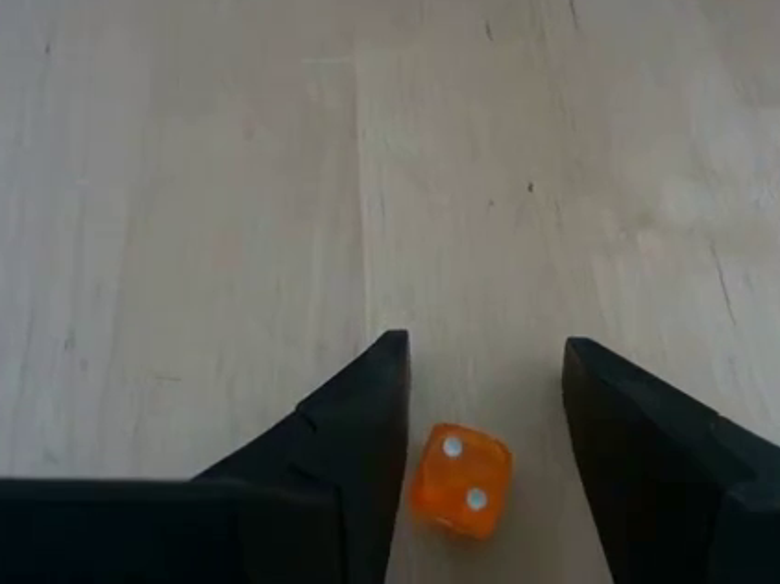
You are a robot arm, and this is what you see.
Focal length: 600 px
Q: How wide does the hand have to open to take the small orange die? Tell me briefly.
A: The width across the small orange die works out to 1.4 cm.
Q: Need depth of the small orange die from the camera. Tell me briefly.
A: The small orange die has a depth from the camera of 9.4 cm.
